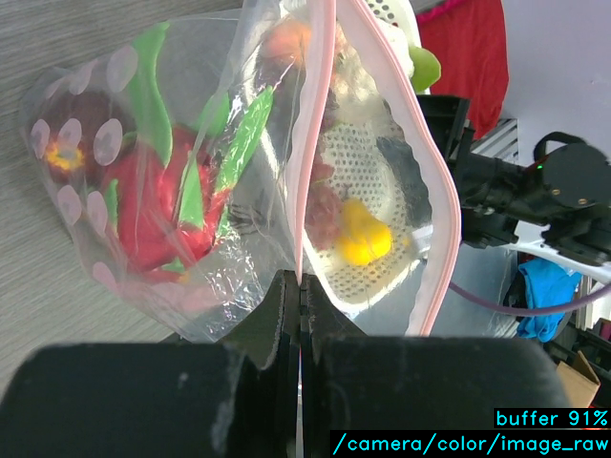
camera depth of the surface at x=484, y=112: 64 cm
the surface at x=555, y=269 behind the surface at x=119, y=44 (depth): 54 cm
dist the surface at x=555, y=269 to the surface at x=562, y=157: 67 cm
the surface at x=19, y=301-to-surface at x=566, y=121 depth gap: 38 cm
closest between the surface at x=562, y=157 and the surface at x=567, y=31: The surface at x=562, y=157
